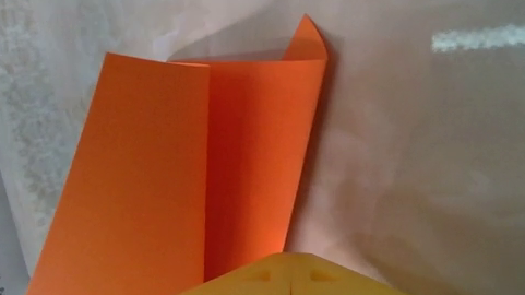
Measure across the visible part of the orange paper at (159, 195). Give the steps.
Physical size ≈ 5.5 cm
Endpoints: (72, 165), (284, 238)
Apparent size = √((284 − 72)² + (238 − 165)²) = 224 px
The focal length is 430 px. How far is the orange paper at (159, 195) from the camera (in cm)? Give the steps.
Depth = focal length × physical size ÷ apparent size = 430 × 5.5 ÷ 224 = 10.6 cm
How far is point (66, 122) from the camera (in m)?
0.265
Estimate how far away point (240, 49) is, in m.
0.112
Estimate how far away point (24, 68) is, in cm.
32.4
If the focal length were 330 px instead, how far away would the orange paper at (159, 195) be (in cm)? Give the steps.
Depth = focal length × physical size ÷ apparent size = 330 × 5.5 ÷ 224 = 8.1 cm
